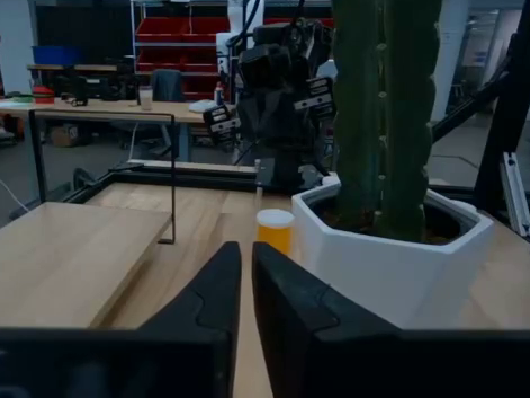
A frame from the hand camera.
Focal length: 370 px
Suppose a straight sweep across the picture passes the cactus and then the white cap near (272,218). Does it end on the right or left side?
Left
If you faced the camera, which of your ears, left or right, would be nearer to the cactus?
Left
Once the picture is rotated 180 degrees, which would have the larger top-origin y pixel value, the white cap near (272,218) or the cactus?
The cactus
